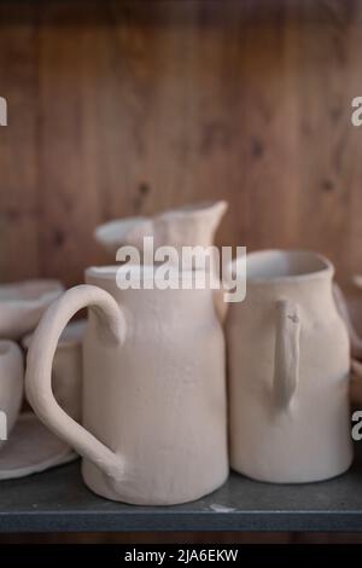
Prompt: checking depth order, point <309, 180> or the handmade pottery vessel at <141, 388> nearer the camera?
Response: handmade pottery vessel at <141, 388>

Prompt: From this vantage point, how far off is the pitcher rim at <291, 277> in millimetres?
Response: 819

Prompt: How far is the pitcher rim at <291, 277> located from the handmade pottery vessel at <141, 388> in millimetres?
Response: 165

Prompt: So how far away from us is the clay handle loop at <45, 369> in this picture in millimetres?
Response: 732

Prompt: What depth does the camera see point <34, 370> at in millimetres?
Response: 730

